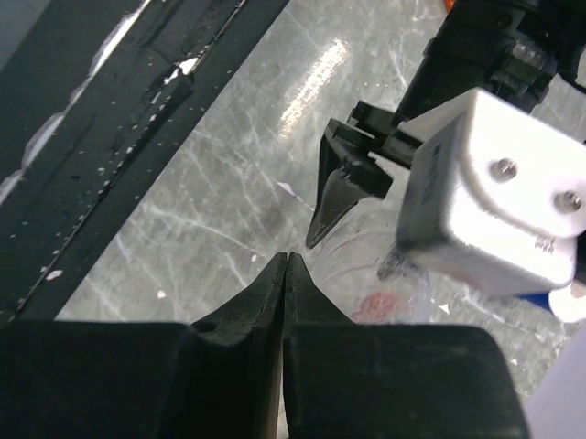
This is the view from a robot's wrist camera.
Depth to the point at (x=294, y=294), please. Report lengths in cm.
That's 9.7 cm.
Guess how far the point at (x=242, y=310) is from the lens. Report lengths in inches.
3.4 in from the camera.
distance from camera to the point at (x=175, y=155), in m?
I'd estimate 0.361 m.
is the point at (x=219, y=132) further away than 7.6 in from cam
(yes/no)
yes
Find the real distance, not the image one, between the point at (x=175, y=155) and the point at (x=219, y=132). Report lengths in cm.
It's about 5.0 cm.
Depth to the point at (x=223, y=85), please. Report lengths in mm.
It's roughly 365 mm from the lens.
